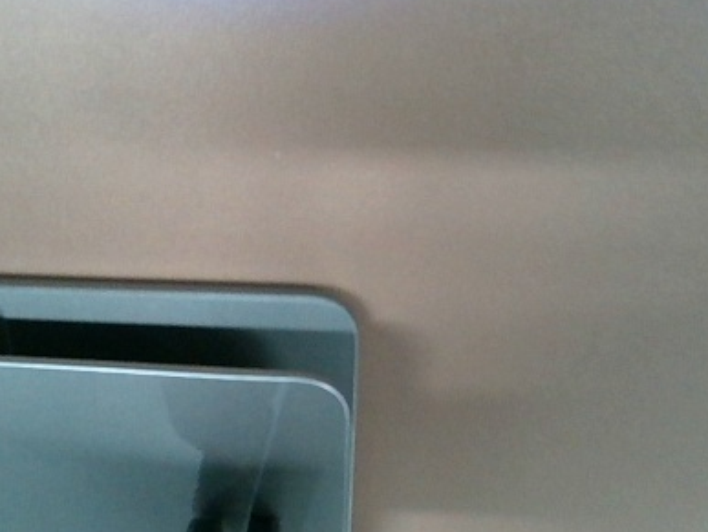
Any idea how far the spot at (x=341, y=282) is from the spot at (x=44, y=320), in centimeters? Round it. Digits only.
7
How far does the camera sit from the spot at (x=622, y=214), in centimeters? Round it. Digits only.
16
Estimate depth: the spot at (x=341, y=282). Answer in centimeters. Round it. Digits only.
16
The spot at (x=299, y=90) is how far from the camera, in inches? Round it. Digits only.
6
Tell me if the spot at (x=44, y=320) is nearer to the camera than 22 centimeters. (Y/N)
Y
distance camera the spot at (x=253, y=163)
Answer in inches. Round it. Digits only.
6
